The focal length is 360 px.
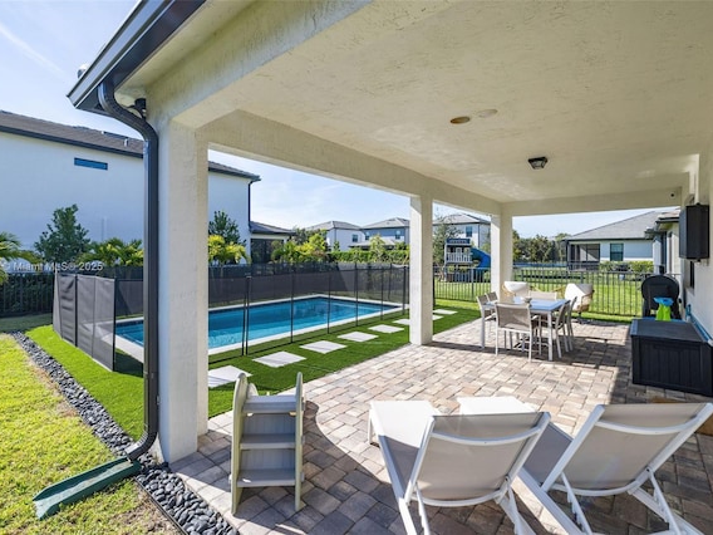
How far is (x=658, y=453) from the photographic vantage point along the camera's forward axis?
2.21 m

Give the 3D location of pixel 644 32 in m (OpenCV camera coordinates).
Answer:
(1.99, -1.63, 2.56)

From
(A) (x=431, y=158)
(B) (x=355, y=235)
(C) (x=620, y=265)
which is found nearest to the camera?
(A) (x=431, y=158)

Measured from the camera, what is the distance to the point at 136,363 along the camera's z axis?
5.81 m

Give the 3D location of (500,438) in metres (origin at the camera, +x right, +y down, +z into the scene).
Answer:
(0.76, 0.91, 1.95)

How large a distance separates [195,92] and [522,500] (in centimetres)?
385

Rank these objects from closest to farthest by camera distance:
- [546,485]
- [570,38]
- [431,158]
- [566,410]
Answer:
[546,485], [570,38], [566,410], [431,158]

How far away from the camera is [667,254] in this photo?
15.7 meters

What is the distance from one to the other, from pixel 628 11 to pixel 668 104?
7.25 feet

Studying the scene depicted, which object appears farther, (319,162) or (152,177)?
(319,162)

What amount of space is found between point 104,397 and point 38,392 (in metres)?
1.01

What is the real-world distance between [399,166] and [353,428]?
14.4 ft

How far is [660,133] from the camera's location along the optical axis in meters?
4.85

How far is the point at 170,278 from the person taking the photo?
304cm

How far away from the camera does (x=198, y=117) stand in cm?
294

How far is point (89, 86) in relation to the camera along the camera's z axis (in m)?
2.89

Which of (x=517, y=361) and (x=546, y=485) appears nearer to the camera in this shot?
(x=546, y=485)

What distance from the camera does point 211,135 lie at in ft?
11.4

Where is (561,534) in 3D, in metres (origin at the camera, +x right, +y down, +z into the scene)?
(1.30, 1.70, 2.34)

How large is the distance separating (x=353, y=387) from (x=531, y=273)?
52.9 feet

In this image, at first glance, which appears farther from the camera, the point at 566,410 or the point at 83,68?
the point at 566,410

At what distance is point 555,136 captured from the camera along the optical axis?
15.9 feet

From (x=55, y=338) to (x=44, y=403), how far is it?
4155 mm
